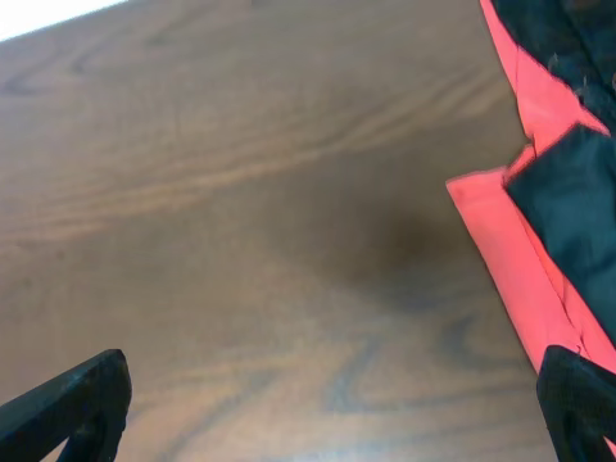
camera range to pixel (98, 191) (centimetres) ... 44
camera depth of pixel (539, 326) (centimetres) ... 30
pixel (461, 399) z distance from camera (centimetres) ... 29
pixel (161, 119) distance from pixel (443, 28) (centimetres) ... 32
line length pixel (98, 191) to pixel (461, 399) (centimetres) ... 40
